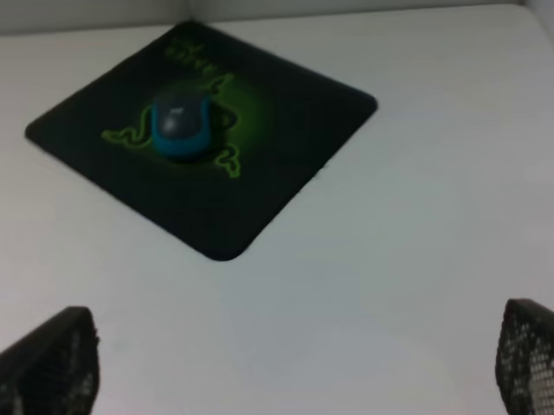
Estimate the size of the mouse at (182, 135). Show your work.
Physical size ~ 6.4 cm
Opposite edges: (179, 93), (184, 160)
Size in pixels = sqrt((184 - 179)**2 + (160 - 93)**2) = 67 px
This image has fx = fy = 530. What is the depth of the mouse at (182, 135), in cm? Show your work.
Distance = focal length * physical size / size in pixels = 530 * 6.4 / 67 = 50.6 cm
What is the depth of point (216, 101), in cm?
56.3
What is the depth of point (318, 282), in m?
0.42
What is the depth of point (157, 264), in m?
0.43
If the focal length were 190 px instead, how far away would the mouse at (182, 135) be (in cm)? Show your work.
Distance = focal length * physical size / size in pixels = 190 * 6.4 / 67 = 18.1 cm
